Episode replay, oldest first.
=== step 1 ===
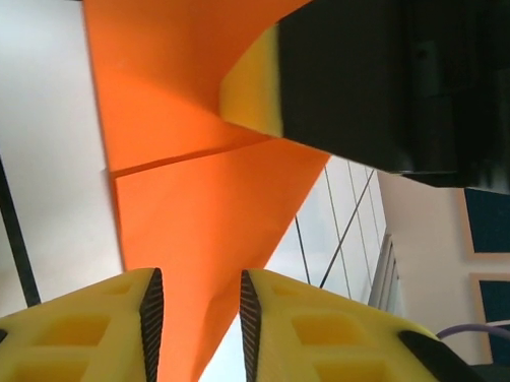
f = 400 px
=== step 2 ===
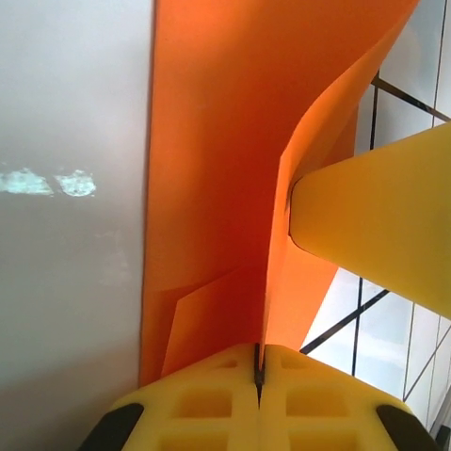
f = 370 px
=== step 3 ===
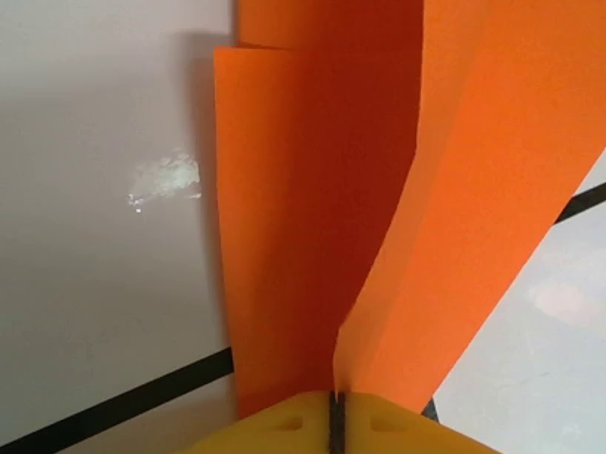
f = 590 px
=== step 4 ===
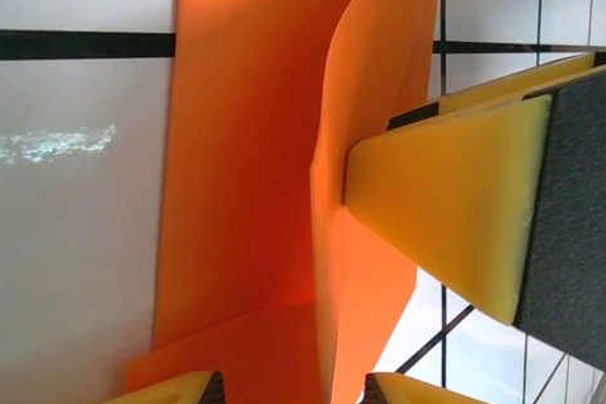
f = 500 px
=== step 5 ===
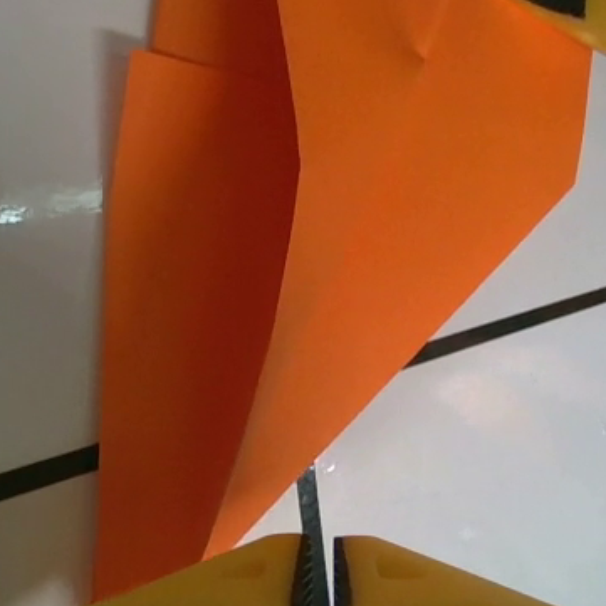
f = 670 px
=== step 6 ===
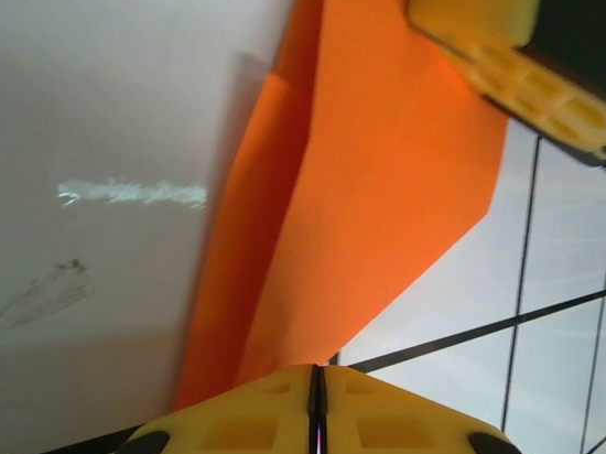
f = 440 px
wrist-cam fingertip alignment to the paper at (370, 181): right: 0.013 m, up: 0.032 m
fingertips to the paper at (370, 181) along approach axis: 0.039 m
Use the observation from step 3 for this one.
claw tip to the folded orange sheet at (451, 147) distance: 0.052 m
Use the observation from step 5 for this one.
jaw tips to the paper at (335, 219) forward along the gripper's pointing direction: 0.038 m
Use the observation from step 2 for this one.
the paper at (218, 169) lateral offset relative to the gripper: left: 0.009 m
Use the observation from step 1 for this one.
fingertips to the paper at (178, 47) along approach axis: 0.099 m
